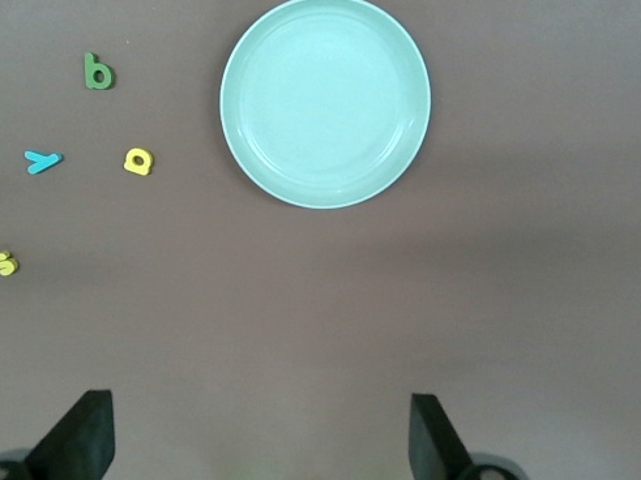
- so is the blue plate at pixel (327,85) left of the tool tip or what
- no
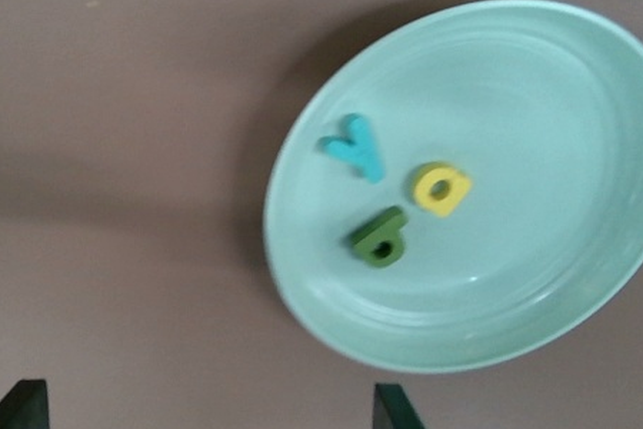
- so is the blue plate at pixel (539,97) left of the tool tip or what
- no
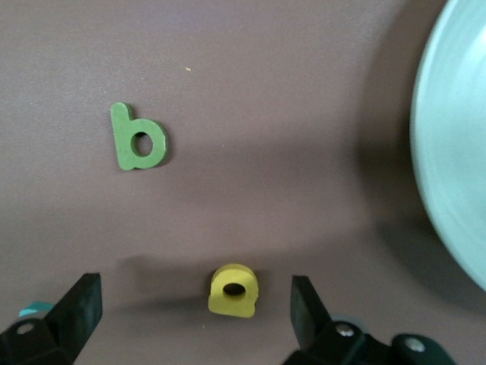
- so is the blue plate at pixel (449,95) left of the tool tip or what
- no
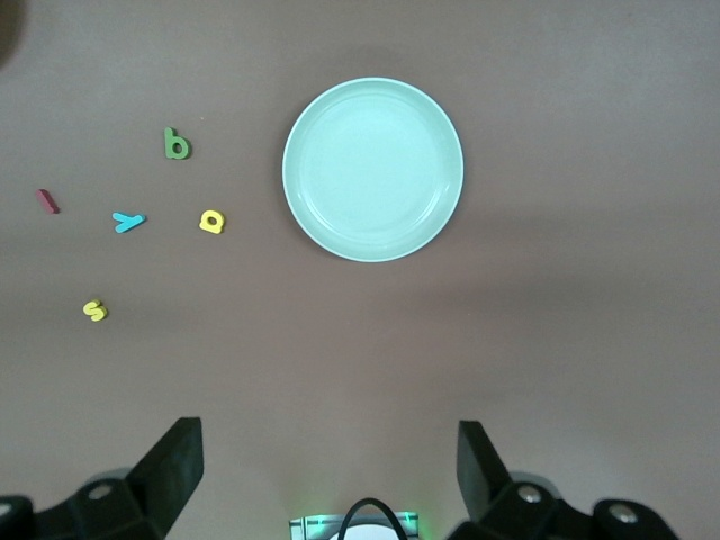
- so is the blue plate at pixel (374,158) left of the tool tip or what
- no
